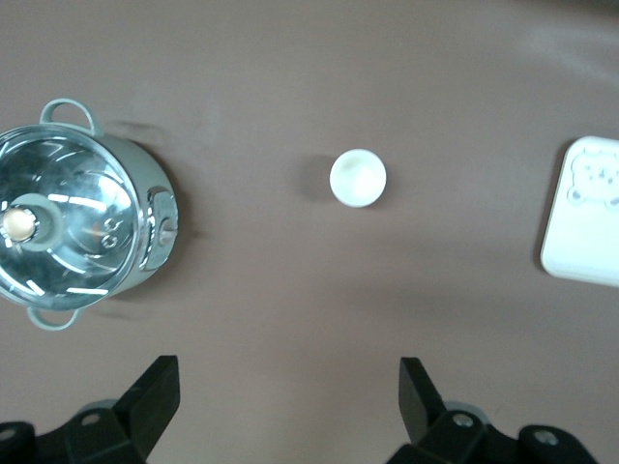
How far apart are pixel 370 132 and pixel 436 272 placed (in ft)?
0.820

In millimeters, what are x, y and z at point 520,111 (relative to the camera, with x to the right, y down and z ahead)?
(326, -195, 582)

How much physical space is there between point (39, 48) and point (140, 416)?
0.690 meters

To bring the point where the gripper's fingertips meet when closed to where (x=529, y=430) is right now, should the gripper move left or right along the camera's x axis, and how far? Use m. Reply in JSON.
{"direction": "right", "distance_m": 0.069}

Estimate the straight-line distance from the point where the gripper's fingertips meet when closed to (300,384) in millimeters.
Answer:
516

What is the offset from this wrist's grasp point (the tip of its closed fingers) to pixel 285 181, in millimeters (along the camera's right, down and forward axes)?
(-33, -150, 438)

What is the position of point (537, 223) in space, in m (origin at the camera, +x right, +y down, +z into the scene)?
(0.364, -0.020, 0.603)

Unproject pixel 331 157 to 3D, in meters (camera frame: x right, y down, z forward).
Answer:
(0.030, -0.126, 0.596)

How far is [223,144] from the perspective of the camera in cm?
59.6

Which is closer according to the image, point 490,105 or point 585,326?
point 490,105

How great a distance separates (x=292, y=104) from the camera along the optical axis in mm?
587

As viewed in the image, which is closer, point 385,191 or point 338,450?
point 385,191

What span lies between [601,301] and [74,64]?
0.934m

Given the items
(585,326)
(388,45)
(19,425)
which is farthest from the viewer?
(585,326)

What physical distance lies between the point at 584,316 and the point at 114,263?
0.748m

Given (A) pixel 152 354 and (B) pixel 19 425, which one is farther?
(A) pixel 152 354

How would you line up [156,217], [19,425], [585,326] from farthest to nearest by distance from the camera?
[585,326] > [156,217] > [19,425]

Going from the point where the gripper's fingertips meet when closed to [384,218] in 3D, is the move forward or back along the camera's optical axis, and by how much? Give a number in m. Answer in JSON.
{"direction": "forward", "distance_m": 0.442}

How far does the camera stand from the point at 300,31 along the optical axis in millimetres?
574

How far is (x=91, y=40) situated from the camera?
579 millimetres

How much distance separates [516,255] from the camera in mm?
610

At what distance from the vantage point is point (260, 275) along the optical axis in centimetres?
62.1

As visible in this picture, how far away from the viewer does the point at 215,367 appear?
642 millimetres

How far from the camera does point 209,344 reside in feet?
2.091

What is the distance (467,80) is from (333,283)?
384 millimetres

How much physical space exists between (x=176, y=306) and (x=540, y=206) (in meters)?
0.620

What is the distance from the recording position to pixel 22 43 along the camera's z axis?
1.908 feet
